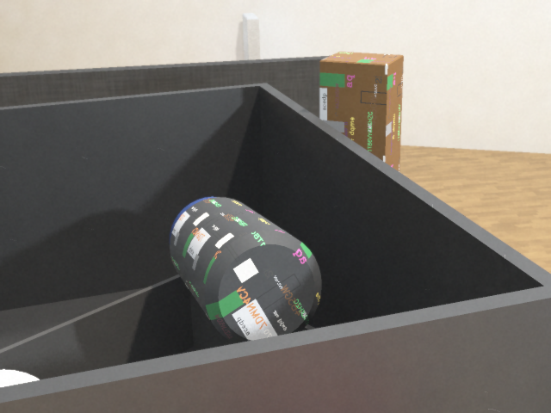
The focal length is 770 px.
I want to know how far the jar located at 244,270 is from the camera. Measure in cm.
39.4
How far does the camera sit from point 339,347? Measure in cm.
26.0
distance from camera to point 313,163? Measure in cm.
52.6
